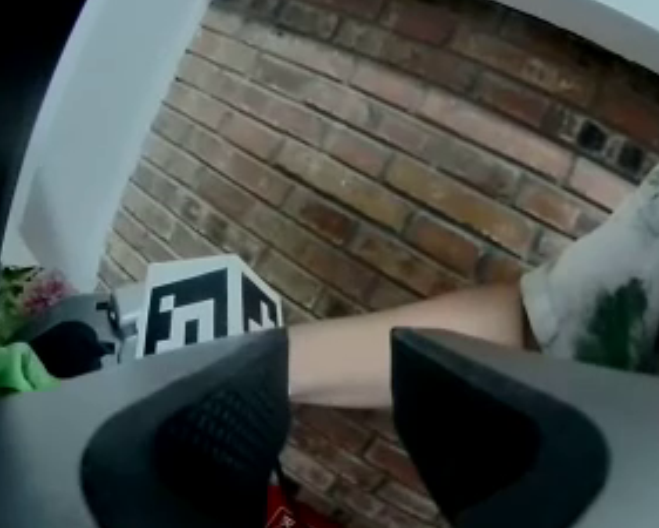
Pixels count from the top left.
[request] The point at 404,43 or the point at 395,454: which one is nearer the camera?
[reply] Of the point at 404,43 and the point at 395,454, the shallower in depth is the point at 404,43.
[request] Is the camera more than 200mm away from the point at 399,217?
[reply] yes
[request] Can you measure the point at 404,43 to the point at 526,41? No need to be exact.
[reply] The distance from the point at 404,43 to the point at 526,41 is 177mm.
